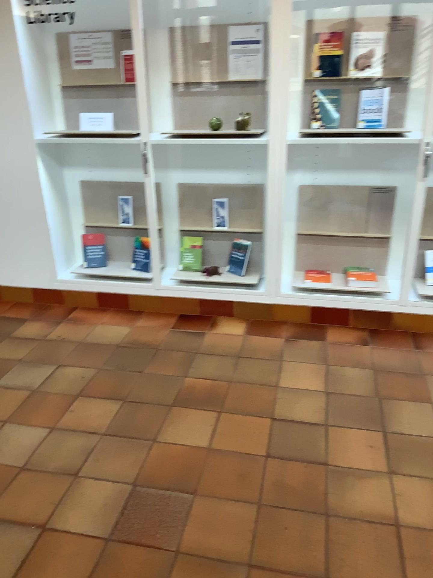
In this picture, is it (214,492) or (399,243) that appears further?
(399,243)

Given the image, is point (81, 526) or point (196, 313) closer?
point (81, 526)

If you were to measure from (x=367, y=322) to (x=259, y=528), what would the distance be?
1702 mm

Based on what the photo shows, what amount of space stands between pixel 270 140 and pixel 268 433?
1852mm

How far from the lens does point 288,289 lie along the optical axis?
10.7ft

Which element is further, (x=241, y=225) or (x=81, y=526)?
(x=241, y=225)

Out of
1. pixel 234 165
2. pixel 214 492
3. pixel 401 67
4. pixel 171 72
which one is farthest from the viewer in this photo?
pixel 234 165

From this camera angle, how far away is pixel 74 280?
11.2ft

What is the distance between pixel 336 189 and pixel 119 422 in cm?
199

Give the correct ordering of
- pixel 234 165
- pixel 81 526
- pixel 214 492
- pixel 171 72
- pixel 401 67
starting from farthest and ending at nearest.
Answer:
pixel 234 165 → pixel 171 72 → pixel 401 67 → pixel 214 492 → pixel 81 526

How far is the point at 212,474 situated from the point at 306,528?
1.40 feet

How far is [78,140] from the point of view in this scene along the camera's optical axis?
10.6 ft

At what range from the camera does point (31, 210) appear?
10.7 feet

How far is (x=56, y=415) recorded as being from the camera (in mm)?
2305

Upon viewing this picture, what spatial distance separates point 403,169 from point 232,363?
5.35 ft

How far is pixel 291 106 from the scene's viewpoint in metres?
2.98

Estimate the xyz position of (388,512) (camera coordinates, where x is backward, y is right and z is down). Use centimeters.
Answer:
(-175, 63, 84)

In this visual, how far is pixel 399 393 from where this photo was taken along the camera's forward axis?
242 centimetres

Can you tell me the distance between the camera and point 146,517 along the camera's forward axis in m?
1.75

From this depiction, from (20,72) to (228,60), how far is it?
4.35 ft

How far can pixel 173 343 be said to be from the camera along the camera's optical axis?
9.61 feet

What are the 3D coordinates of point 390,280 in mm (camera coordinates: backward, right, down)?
(-3168, 1153, -18)

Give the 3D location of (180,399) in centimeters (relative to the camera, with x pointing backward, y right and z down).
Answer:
(-240, -18, 59)
